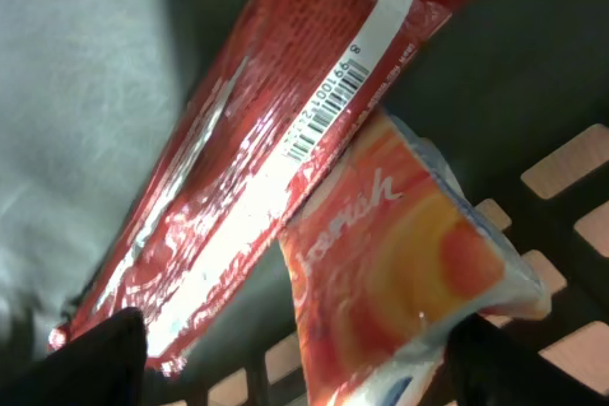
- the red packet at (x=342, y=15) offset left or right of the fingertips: right by 13 millimetres
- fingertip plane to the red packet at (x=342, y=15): 34 millimetres
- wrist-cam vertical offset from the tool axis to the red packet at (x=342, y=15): up by 65 millimetres
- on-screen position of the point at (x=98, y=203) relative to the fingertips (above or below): above
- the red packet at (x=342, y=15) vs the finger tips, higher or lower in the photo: higher
